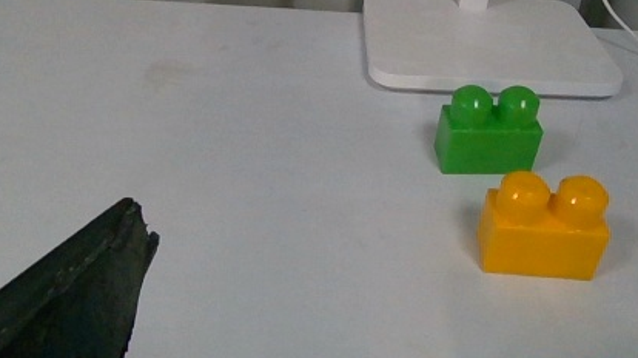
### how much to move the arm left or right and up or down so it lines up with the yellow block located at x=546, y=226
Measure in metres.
Right: 0.103 metres, down: 0.154 metres

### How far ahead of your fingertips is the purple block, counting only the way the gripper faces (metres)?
Not in frame

